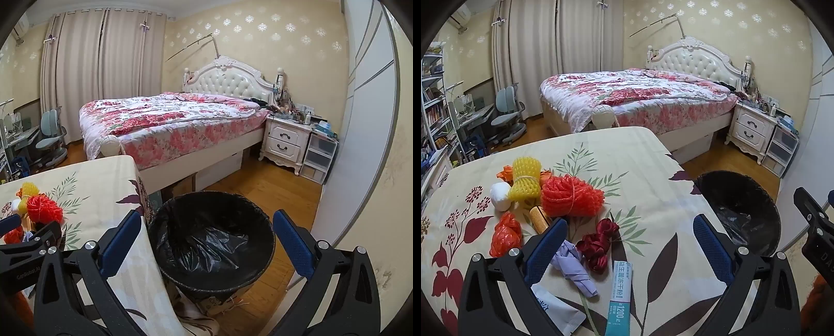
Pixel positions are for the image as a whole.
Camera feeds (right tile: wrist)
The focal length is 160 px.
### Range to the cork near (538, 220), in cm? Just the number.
16.8

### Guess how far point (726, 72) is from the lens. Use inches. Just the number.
58.5

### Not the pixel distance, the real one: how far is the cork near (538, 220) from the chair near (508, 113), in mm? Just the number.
2496

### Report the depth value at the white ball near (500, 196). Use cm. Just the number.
17.8

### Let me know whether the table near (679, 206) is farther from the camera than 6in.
Yes

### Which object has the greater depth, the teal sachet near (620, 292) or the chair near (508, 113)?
chair

